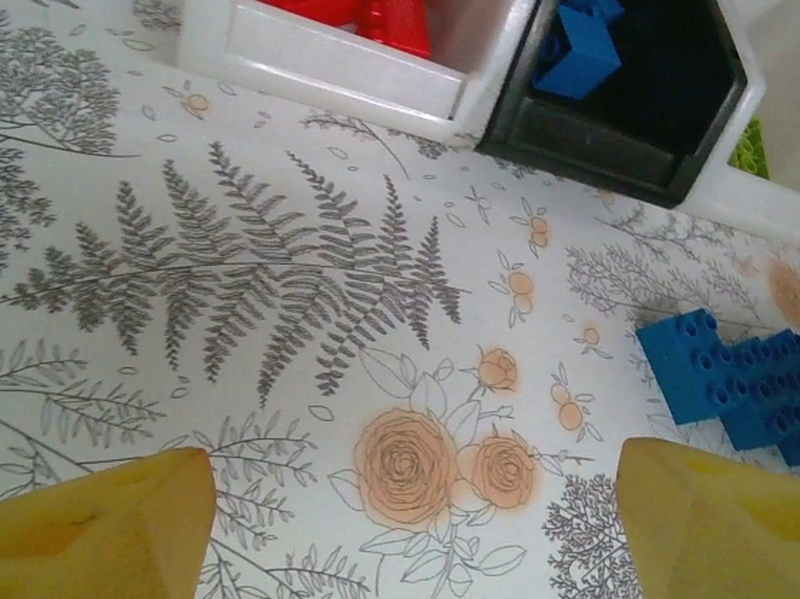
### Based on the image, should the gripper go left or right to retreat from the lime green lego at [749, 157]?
left

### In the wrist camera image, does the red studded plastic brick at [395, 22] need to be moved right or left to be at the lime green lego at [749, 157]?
right

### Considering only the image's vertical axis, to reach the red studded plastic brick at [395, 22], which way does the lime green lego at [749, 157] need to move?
up

